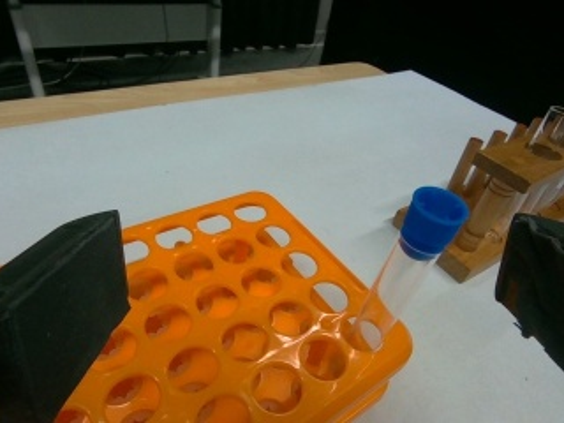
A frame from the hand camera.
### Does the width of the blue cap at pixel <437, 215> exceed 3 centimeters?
Nope.

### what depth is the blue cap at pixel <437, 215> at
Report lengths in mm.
The blue cap at pixel <437, 215> sits about 112 millimeters away.

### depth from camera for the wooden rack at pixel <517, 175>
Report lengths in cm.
Roughly 21.1 centimeters from the viewpoint.

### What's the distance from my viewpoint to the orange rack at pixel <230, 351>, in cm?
It's 15.3 centimeters away.

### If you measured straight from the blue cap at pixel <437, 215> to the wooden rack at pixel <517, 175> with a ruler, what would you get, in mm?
About 133 millimeters, straight-line.

